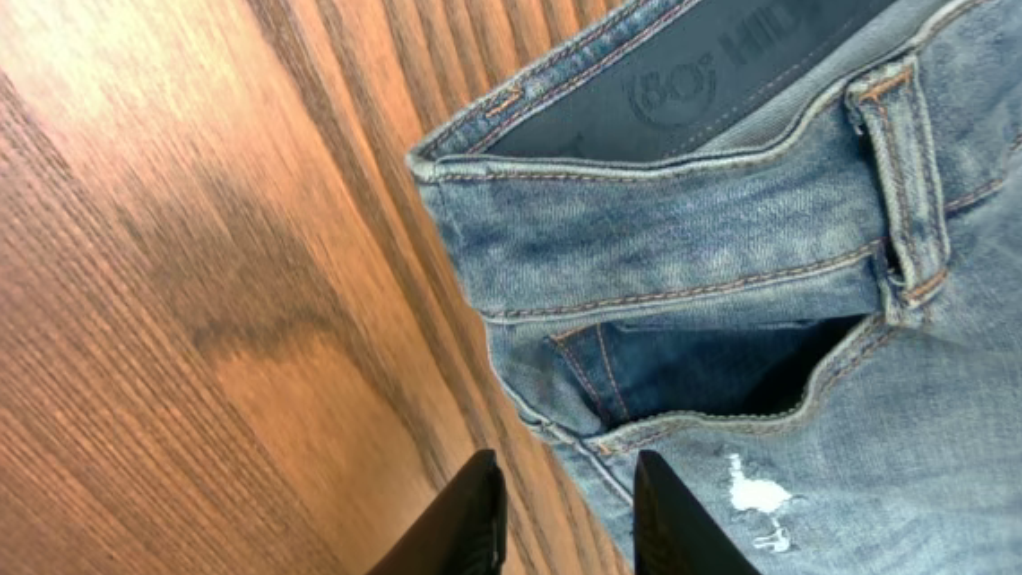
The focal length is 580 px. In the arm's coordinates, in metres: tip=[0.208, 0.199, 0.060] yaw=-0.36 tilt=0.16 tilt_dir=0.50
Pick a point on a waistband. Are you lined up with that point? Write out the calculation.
Waistband: at (581, 237)
Where the gripper would land: (544, 316)
Error right in the image: about 0.010 m
Error up in the image: about 0.022 m
Image right, in the arm's axes = (cos(yaw), sin(yaw)) = (cos(-0.36), sin(-0.36)) = (0.936, -0.352)
Image up, in the arm's axes = (-sin(yaw), cos(yaw)) = (0.352, 0.936)
Move = error right * image right + error up * image up = 0.010 * (0.936, -0.352) + 0.022 * (0.352, 0.936) = (0.017, 0.017) m
Target = tip + move = (0.208, 0.199) + (0.017, 0.017) = (0.225, 0.216) m
Length of the move = sqrt(0.017^2 + 0.017^2) = 0.024 m
Lined up (within 0.02 m)? 0.024 >= 0.02, so no
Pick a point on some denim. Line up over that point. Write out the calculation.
Denim: at (816, 305)
Where the gripper would land: (544, 316)
Error right in the image: about 0.076 m
Error up in the image: about 0.002 m
Image right, in the arm's axes = (cos(yaw), sin(yaw)) = (cos(-0.36), sin(-0.36)) = (0.936, -0.352)
Image up, in the arm's axes = (-sin(yaw), cos(yaw)) = (0.352, 0.936)
Move = error right * image right + error up * image up = 0.076 * (0.936, -0.352) + 0.002 * (0.352, 0.936) = (0.072, -0.025) m
Target = tip + move = (0.208, 0.199) + (0.072, -0.025) = (0.280, 0.174) m
Length of the move = sqrt(0.072^2 + (-0.025)^2) = 0.076 m
Lined up already (within 0.02 m)? 0.076 >= 0.02, so no
